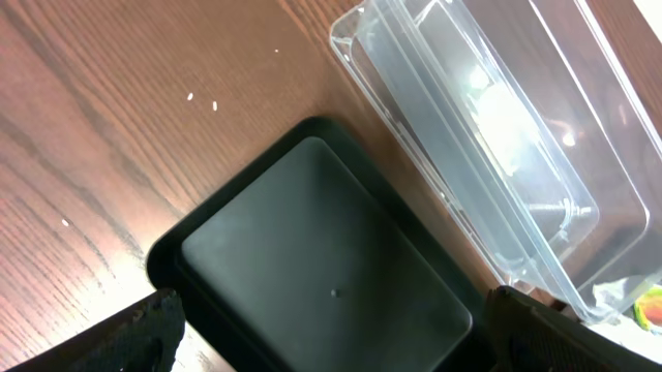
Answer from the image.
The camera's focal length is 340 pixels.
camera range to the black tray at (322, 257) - 30.4 centimetres
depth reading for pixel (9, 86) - 26.5 centimetres
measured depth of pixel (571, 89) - 37.2 centimetres
